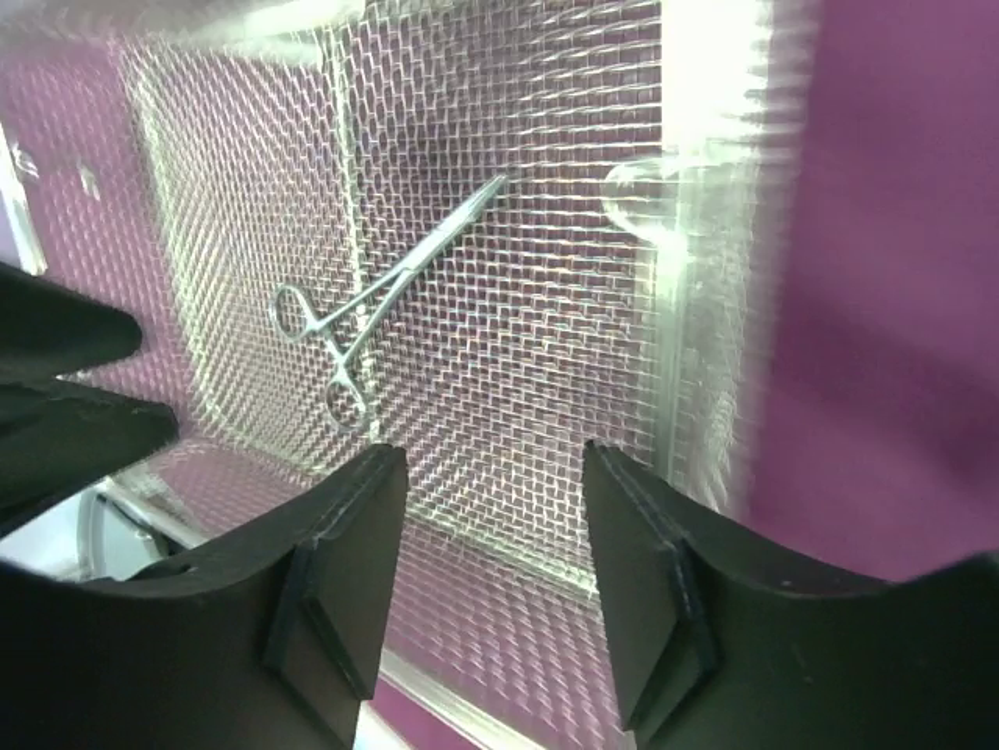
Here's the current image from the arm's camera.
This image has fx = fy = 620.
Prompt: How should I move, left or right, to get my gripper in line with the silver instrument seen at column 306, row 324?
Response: Left.

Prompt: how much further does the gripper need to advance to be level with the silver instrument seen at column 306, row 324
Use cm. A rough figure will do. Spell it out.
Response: Thirteen centimetres.

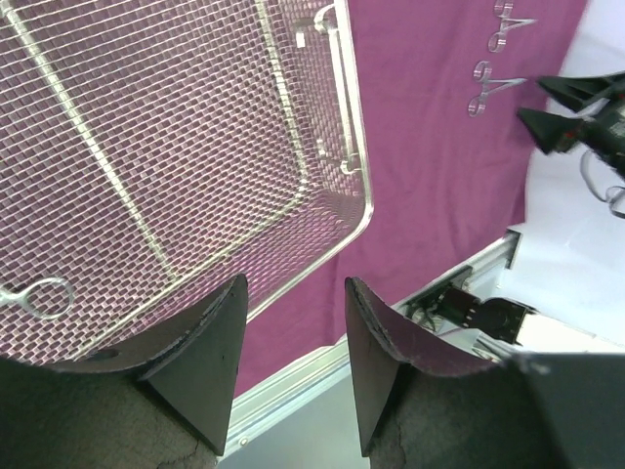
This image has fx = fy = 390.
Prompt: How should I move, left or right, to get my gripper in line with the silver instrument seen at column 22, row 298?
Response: Left.

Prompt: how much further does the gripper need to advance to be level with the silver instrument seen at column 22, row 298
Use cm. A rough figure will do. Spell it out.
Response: Four centimetres.

